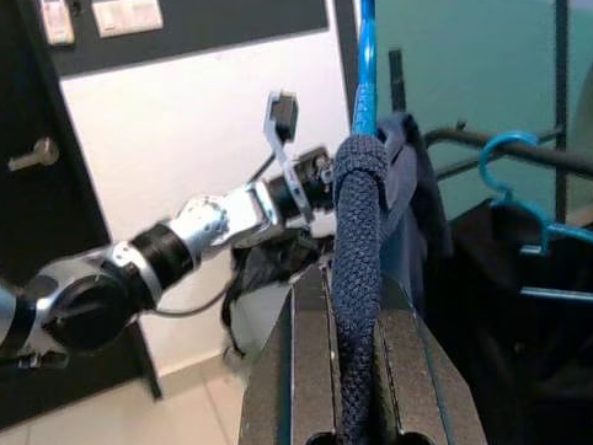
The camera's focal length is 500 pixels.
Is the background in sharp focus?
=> No, the background looks soft and blurry.
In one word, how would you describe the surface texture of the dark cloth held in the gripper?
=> Knitted
What distance is point <273, 214> from the camera at (cm)?
=> 45.6 cm from the camera.
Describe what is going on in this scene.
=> A gripper at the bottom of the view is holding dark cloth that hangs beneath a blue hanger. Another robot arm reaches in from the left in front of a white wall and a dark door. On the right, dark garments and another blue hanger are on a metal rack.
